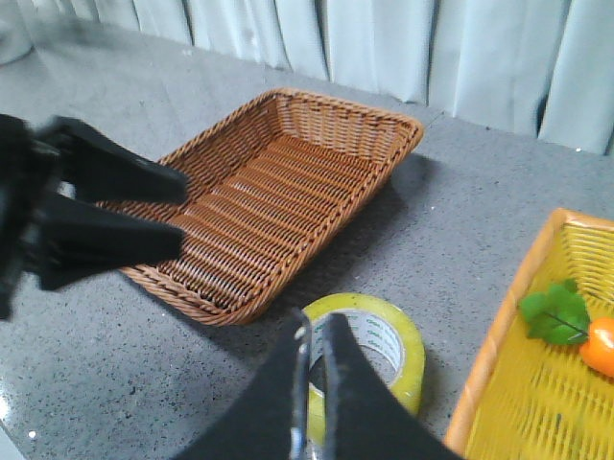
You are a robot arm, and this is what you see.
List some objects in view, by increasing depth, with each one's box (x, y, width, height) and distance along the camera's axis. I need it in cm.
yellow crate: [445, 209, 169, 251]; 33.7 cm
orange fruit with leaf: [519, 280, 95, 98]; 35.8 cm
yellow tape roll: [303, 293, 122, 152]; 37.9 cm
white curtain: [31, 0, 583, 153]; 54.1 cm
brown wicker basket: [104, 89, 319, 236]; 58.1 cm

